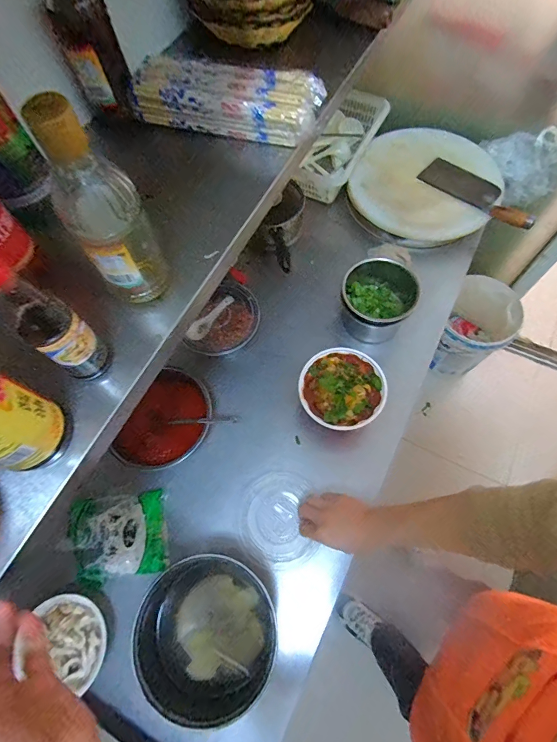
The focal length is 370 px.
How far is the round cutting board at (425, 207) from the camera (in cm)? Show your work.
Opposite edges: (346, 186), (503, 186)
Actual size ≈ 39.9 cm
Apparent size = 503 - 346 = 157 px
Distance = focal length × actual size / apparent size = 370 × 39.9 / 157 = 94.0 cm
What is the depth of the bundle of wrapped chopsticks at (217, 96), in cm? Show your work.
Opposite edges: (131, 87), (321, 108)
Actual size ≈ 25.5 cm
Apparent size = √((321 - 131)² + (108 - 87)²) = 191 px
Distance = focal length × actual size / apparent size = 370 × 25.5 / 191 = 49.4 cm
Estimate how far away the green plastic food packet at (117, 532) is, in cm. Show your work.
Opposite edges: (66, 537), (167, 537)
Actual size ≈ 18.1 cm
Apparent size = 167 - 66 = 101 px
Distance = focal length × actual size / apparent size = 370 × 18.1 / 101 = 66.3 cm
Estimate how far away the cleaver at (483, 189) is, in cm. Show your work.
Opposite edges: (425, 167), (534, 222)
Actual size ≈ 29.3 cm
Apparent size = √((534 - 425)² + (222 - 167)²) = 122 px
Distance = focal length × actual size / apparent size = 370 × 29.3 / 122 = 88.9 cm
